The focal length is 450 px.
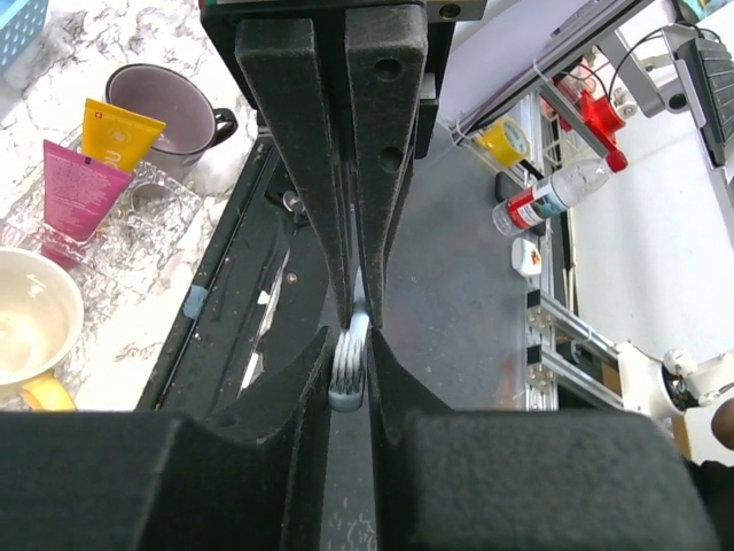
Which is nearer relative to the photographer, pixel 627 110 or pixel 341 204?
pixel 341 204

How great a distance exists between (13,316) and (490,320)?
1.969 feet

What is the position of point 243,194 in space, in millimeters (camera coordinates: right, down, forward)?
(-144, -98, 509)

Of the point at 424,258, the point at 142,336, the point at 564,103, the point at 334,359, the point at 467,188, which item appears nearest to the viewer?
the point at 334,359

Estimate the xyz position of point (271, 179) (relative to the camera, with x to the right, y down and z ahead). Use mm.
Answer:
(-119, -121, 535)

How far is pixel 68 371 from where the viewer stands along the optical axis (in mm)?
349

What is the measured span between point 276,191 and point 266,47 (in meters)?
0.427

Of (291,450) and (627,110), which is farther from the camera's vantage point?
(627,110)

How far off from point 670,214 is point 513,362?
2179mm

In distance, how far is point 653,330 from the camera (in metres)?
2.157

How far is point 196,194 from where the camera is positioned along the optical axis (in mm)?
470

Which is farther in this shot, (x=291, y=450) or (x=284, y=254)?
(x=284, y=254)

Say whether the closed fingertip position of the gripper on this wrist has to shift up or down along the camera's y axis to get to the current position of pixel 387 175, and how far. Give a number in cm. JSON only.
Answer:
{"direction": "up", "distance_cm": 5.5}

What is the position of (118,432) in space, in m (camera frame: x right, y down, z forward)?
(-0.019, 0.011, 0.034)

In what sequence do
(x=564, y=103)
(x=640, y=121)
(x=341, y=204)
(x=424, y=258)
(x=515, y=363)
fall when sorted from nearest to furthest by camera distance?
(x=341, y=204) → (x=424, y=258) → (x=515, y=363) → (x=564, y=103) → (x=640, y=121)

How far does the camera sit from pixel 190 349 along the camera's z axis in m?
0.416

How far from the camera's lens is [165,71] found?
0.391 meters

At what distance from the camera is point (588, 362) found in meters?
0.854

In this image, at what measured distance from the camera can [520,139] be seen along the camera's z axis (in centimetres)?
91.6

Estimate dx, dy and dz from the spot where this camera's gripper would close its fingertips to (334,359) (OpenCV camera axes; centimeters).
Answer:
(-0.4, 0.4, -1.7)

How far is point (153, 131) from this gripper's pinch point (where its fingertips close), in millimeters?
237

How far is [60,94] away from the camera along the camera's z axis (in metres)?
0.417

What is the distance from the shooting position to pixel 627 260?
7.928 feet

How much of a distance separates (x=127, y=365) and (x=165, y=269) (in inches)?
3.79

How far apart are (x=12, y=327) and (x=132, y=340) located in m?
0.084

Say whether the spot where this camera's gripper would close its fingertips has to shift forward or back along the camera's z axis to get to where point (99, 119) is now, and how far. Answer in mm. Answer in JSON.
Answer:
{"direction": "forward", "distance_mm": 135}

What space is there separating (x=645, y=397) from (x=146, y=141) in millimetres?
903
